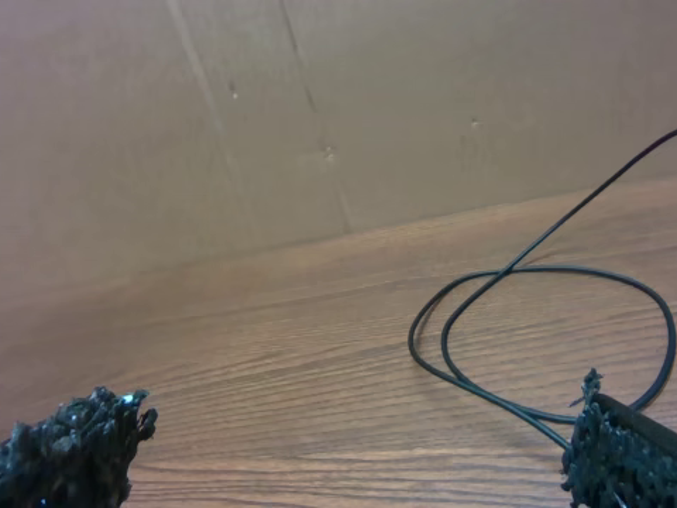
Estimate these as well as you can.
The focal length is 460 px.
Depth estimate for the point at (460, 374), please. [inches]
about 13.7 in
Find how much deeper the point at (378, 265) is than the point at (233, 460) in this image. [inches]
about 7.9 in
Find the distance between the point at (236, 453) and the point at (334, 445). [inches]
about 3.1 in
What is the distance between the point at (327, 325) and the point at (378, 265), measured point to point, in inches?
about 4.5 in
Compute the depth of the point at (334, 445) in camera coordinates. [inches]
about 12.9 in
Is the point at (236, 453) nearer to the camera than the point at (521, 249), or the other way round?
the point at (236, 453)
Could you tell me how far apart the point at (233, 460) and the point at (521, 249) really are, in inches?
about 13.6 in
